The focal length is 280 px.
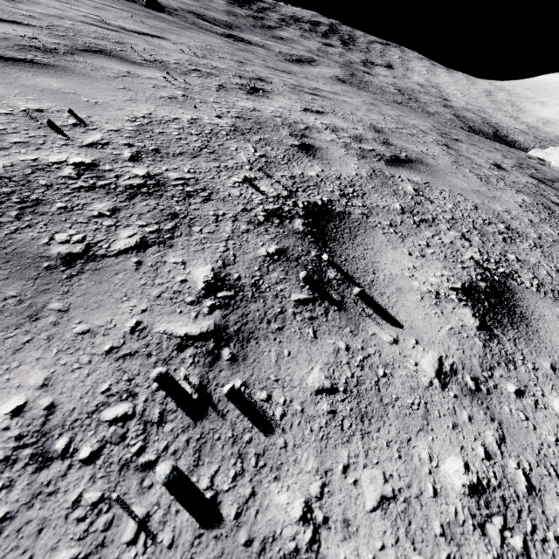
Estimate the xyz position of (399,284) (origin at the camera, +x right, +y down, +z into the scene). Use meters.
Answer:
(0.62, 0.02, 1.44)

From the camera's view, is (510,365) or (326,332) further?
(510,365)

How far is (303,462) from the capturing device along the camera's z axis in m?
0.73

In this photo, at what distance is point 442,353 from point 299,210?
1.09 metres

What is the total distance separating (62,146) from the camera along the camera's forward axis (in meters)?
1.55

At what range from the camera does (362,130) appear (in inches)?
171

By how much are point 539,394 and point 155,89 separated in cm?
378

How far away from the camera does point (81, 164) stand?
1.47 meters

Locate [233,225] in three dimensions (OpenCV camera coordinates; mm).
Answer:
(-235, -276, 1435)

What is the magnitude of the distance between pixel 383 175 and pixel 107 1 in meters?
14.6

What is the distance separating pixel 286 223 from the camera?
1.59 metres

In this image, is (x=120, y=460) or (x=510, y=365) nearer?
(x=120, y=460)

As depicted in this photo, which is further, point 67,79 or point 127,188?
point 67,79

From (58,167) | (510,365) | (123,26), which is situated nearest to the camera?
(510,365)

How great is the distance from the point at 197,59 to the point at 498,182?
5617 mm

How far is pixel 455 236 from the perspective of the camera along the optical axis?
81.9 inches

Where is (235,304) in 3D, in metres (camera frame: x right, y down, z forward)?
(-0.17, 0.09, 1.06)

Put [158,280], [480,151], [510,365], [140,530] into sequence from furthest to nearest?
1. [480,151]
2. [510,365]
3. [158,280]
4. [140,530]

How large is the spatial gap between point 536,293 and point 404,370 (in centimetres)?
134

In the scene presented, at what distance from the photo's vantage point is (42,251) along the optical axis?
1.00 m

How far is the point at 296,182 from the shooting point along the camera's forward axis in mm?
2045

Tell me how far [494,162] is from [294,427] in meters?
7.61

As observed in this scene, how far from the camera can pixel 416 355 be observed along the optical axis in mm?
1104
